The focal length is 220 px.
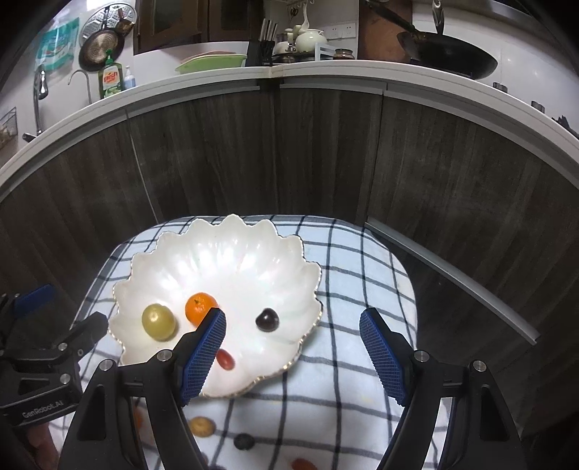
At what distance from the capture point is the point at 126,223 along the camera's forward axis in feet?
1.610

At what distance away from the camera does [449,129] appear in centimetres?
28.8

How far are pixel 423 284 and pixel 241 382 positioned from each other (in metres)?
0.487

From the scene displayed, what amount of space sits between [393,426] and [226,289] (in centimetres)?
29.3

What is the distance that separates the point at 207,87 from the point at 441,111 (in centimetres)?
55.7

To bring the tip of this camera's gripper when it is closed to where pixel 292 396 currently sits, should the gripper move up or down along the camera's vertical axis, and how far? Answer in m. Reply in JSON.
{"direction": "down", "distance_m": 0.126}

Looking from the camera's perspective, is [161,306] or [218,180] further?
[218,180]

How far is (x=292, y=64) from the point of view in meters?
0.443

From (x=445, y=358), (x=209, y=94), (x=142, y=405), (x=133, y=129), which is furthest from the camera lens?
(x=445, y=358)

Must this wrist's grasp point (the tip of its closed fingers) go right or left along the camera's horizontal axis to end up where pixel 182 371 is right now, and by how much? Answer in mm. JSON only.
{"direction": "left", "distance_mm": 41}

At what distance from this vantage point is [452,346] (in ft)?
1.550

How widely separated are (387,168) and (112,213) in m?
0.697

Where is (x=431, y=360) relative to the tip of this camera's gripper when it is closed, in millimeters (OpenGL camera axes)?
(52, -6, 64)

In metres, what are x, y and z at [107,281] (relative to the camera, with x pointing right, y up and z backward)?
(-0.359, -0.061, -0.321)

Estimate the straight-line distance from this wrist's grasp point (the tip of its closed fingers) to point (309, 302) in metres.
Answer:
0.126

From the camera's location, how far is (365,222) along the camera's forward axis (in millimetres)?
567

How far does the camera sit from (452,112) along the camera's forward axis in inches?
10.37

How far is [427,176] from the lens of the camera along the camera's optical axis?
37.4cm

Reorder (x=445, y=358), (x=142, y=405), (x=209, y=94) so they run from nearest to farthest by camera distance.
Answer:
1. (x=142, y=405)
2. (x=209, y=94)
3. (x=445, y=358)

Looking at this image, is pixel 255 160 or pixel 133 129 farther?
pixel 255 160

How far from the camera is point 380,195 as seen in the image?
49.0 centimetres

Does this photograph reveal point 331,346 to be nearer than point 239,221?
Yes

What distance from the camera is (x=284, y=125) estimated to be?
2.027 feet

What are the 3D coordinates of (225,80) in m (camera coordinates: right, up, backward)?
(-0.181, 0.454, -0.452)

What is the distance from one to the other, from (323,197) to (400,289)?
402 millimetres

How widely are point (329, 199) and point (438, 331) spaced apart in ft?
1.636

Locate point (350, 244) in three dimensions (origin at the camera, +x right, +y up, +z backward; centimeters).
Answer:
(10.4, 1.0, -39.2)
